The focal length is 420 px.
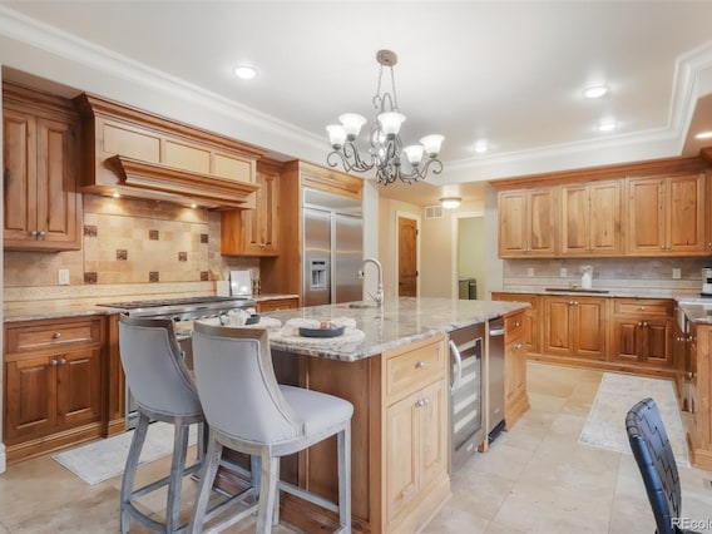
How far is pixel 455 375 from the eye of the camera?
2.23 meters

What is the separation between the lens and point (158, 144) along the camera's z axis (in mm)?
3319

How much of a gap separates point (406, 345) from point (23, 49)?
2.90 m

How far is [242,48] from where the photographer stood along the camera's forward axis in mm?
2780

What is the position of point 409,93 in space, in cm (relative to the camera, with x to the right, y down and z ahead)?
(44, -143, 346)

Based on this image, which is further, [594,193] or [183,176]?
[594,193]

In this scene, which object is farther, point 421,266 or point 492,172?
point 421,266

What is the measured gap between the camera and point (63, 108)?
2.99 m

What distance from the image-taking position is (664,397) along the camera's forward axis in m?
3.82

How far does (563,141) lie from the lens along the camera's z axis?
189 inches

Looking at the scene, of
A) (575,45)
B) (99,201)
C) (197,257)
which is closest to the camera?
(575,45)

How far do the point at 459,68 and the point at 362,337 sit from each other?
2.28 m

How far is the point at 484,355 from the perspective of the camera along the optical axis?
8.77 feet

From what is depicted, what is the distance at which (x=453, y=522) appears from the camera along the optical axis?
1.95 m

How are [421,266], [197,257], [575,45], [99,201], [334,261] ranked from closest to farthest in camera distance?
1. [575,45]
2. [99,201]
3. [197,257]
4. [334,261]
5. [421,266]

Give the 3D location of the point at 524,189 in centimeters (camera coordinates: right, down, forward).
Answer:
(220, -101, 551)

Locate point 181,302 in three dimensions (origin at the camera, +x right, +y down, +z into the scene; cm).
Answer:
(-146, 30, 350)

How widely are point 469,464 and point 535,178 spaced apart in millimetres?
3936

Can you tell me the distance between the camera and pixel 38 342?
2.61 m

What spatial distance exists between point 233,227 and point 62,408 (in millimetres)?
2143

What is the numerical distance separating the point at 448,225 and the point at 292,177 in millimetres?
4000

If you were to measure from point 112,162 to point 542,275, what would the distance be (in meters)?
5.15
